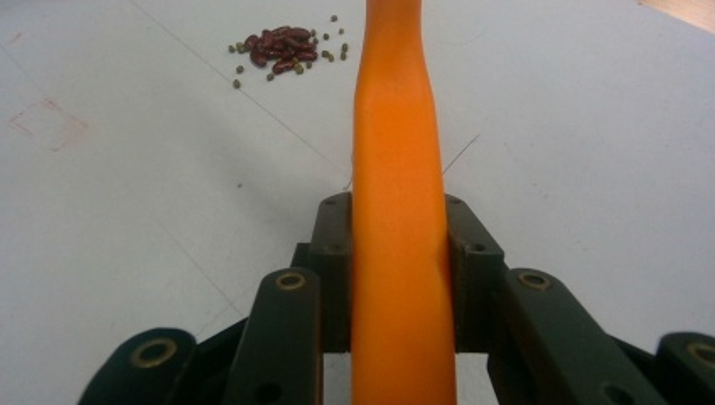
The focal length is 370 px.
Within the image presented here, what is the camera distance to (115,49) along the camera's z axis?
258 millimetres

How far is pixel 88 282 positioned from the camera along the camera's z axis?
17.9 centimetres

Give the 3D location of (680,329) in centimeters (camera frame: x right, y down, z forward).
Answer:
(15.9, 6.3, 17.9)

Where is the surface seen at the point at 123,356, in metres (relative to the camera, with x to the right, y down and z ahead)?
(-0.036, 0.024, 0.056)

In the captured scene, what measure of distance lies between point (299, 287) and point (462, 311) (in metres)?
0.035

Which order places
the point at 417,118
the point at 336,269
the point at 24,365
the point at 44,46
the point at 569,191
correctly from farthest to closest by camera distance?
the point at 44,46 > the point at 569,191 > the point at 24,365 > the point at 417,118 > the point at 336,269

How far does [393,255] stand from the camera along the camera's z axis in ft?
0.274

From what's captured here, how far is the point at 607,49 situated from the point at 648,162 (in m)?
0.104

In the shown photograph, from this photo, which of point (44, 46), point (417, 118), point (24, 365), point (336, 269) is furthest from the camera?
point (44, 46)

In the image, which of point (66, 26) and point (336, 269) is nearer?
point (336, 269)

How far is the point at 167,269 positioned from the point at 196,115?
0.331 feet

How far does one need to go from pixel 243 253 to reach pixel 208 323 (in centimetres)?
3.7

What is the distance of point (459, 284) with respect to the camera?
0.254 feet

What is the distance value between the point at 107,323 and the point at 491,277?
17.8cm

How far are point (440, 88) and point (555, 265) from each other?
5.27 inches

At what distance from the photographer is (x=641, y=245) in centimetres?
20.0

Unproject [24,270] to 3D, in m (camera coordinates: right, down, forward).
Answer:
(-0.165, 0.034, 0.181)

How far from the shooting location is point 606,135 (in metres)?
0.235

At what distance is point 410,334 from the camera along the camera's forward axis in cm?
7.6

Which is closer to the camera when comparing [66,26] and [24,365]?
[24,365]

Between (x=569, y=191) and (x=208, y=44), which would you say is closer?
(x=569, y=191)

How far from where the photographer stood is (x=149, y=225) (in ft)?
0.640

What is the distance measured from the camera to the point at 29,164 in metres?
0.210
